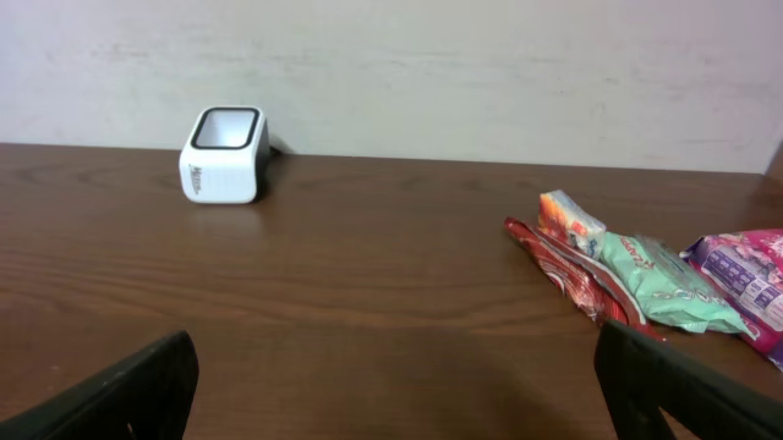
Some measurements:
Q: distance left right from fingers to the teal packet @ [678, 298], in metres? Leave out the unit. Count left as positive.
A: -0.223
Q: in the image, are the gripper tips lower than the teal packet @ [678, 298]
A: yes
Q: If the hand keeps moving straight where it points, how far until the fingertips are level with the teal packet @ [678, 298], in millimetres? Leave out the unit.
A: 180
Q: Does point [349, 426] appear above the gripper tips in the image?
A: no
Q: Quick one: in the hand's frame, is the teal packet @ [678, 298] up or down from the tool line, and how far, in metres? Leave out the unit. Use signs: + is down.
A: 0.111
